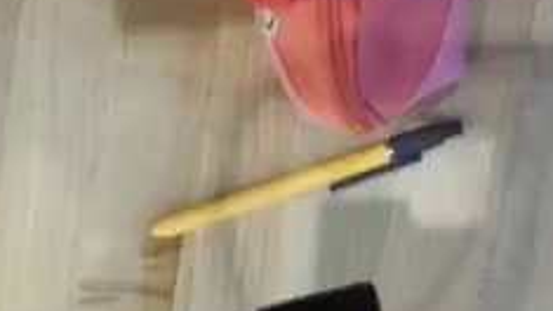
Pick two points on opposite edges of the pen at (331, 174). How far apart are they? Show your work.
Actual size ≈ 14.7 cm
Endpoints: (152, 237), (461, 129)
Size in the image = √((461 - 152)² + (237 - 129)²) = 327 px
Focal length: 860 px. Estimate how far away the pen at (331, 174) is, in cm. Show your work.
Depth = focal length · actual size / size in the image = 860 · 14.7 / 327 = 38.7 cm
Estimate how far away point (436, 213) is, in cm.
38.1
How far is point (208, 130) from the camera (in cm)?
38.7
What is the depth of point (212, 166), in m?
0.39
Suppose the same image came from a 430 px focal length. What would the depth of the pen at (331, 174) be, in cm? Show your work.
Depth = focal length · actual size / size in the image = 430 · 14.7 / 327 = 19.3 cm
